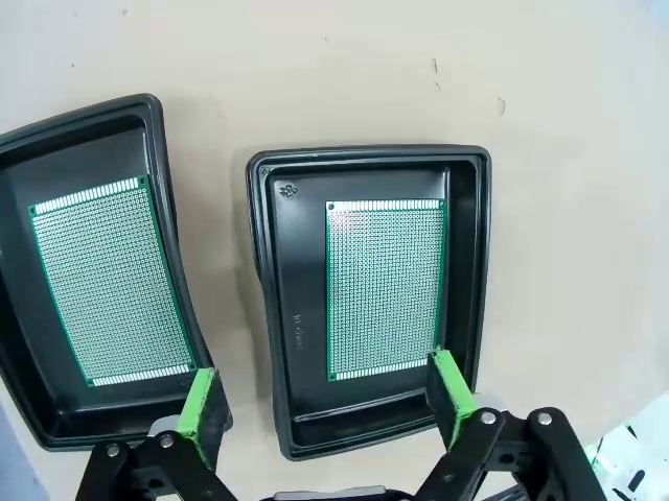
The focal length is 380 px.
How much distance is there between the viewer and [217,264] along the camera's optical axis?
0.679ft

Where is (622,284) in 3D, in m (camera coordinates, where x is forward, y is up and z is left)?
(0.326, -0.031, -0.315)

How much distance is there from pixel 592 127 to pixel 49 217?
1.340 feet

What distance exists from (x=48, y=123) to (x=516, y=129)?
0.290m

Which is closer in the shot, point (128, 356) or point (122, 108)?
point (122, 108)

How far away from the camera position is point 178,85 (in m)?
0.177

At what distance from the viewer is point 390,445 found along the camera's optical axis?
10.90 inches

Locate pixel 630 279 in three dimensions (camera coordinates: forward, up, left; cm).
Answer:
(32.9, -2.6, -33.3)

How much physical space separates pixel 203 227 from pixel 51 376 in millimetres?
146

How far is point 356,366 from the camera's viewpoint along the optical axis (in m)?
0.248

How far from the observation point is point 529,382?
0.310 m

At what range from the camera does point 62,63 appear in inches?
6.02

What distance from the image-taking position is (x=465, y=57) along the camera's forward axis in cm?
21.8

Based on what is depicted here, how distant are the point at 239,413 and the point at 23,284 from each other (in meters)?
0.163

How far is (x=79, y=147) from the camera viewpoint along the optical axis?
167 mm

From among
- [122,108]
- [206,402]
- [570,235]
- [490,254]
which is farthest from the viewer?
[570,235]

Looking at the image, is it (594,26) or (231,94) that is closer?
(231,94)
